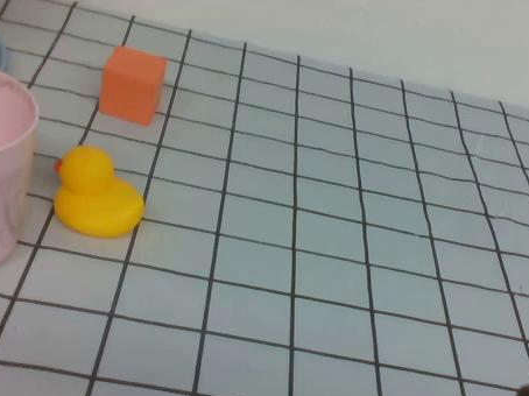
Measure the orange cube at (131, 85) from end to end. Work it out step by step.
Real size ≈ 4.2 cm
Edges: (122, 118), (141, 51)
Apparent size = √((141 − 122)² + (118 − 51)²) = 70 px
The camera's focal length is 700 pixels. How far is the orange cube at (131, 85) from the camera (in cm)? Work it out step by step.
Depth = focal length × real size ÷ apparent size = 700 × 4.2 ÷ 70 = 42.0 cm
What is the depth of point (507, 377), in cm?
37.2
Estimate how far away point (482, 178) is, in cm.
50.1
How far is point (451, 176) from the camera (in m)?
0.493
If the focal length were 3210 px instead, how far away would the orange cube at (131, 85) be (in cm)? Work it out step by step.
Depth = focal length × real size ÷ apparent size = 3210 × 4.2 ÷ 70 = 192.6 cm
